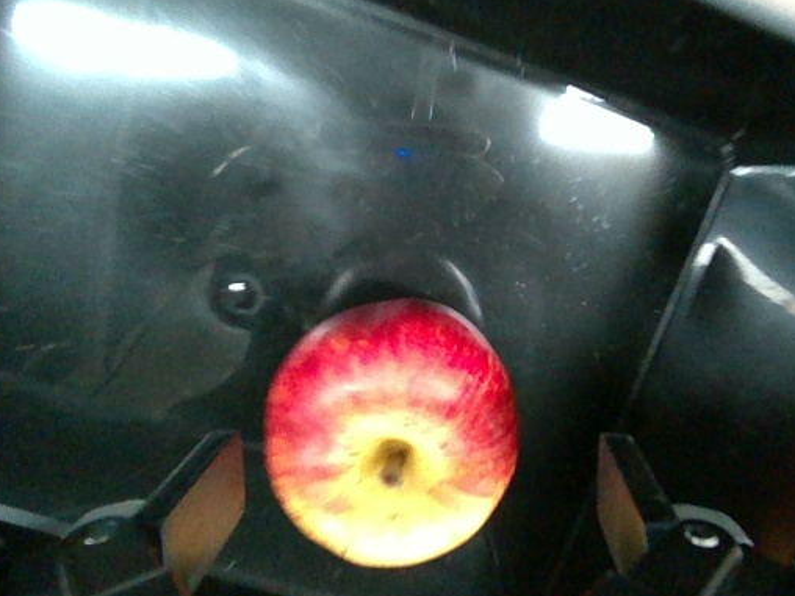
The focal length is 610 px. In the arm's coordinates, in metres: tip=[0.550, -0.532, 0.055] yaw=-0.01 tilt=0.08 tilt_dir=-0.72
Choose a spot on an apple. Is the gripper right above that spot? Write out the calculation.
Apple: at (393, 432)
Spot straight below the gripper: (420, 467)
Offset right in the picture: about -0.006 m
Offset up in the picture: about 0.014 m
Picture right, in the arm's axes = (cos(yaw), sin(yaw)) = (cos(-0.01), sin(-0.01)) = (1.000, -0.010)
Picture up, in the arm's axes = (-sin(yaw), cos(yaw)) = (0.010, 1.000)
Move = offset right * picture right + offset up * picture up = -0.006 * (1.000, -0.010) + 0.014 * (0.010, 1.000) = (-0.006, 0.014) m
Goal = tip + move = (0.550, -0.532) + (-0.006, 0.014) = (0.544, -0.518) m
Distance to move = sqrt((-0.006)^2 + 0.014^2) = 0.015 m
Lined up (within 0.02 m)? 0.015 < 0.02, so yes
